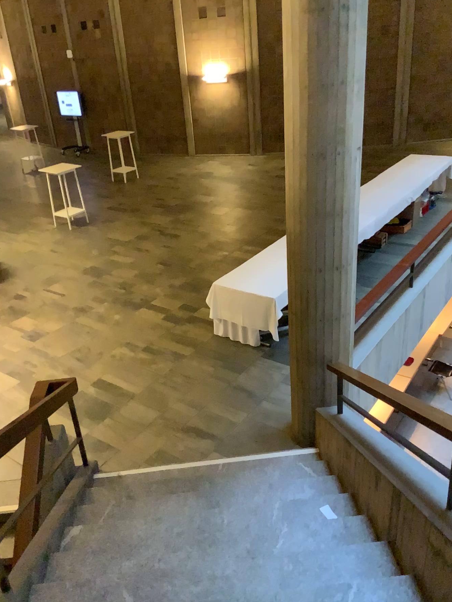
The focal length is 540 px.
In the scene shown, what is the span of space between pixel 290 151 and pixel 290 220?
19.5 inches

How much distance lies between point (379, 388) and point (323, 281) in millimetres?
1174

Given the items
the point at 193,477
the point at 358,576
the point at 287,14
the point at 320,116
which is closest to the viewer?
the point at 358,576

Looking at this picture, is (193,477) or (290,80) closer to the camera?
(290,80)

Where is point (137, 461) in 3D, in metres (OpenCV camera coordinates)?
(-0.77, 1.41, 4.75)

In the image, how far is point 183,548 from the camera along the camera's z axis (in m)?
3.18

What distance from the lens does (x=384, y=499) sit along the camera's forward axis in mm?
2934

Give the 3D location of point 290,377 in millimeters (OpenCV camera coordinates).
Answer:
(546, 652, 4615)

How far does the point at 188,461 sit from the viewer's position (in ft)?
15.5

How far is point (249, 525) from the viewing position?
3349 millimetres

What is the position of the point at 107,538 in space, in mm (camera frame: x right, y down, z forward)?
(-748, 1494, 3423)

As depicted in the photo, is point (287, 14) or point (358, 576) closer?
point (358, 576)

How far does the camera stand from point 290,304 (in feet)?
14.1

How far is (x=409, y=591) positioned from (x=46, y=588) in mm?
1860

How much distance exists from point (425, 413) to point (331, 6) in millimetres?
2412

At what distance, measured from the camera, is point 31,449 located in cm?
363

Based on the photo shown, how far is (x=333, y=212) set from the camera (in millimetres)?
3805

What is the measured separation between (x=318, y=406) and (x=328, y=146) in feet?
6.96

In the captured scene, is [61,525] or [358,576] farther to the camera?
[61,525]

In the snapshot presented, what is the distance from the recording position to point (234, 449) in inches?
192

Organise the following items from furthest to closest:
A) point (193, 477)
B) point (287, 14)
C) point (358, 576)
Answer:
1. point (193, 477)
2. point (287, 14)
3. point (358, 576)

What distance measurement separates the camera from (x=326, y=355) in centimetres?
438

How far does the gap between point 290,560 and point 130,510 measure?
136cm
